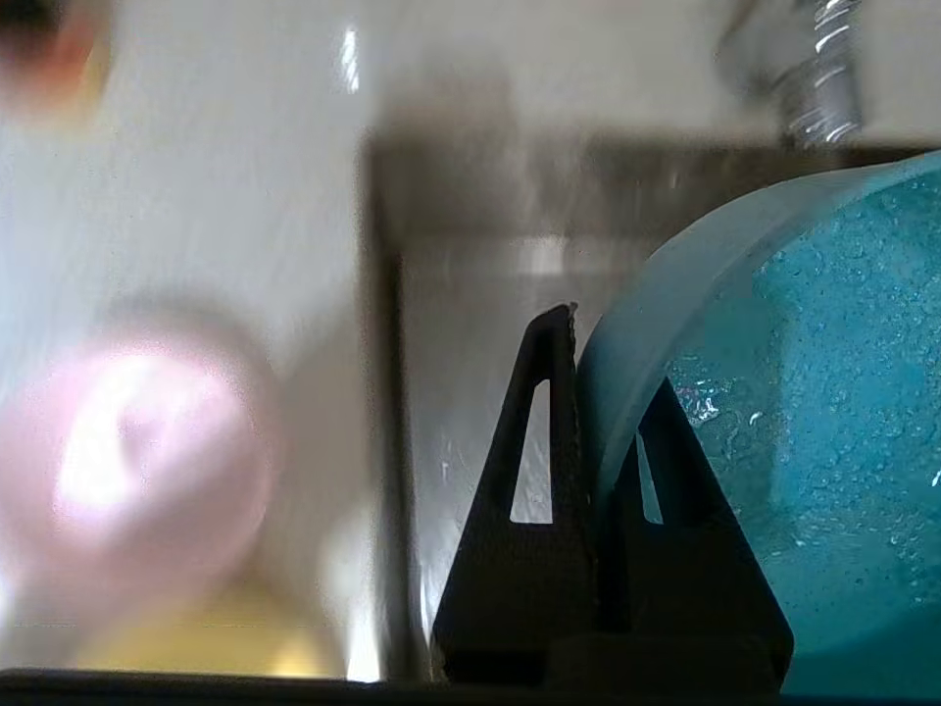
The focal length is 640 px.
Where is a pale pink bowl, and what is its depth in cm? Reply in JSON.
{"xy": [130, 454], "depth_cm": 32.8}
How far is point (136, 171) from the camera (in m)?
0.346
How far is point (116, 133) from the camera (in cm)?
34.6
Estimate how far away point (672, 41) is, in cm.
41.8
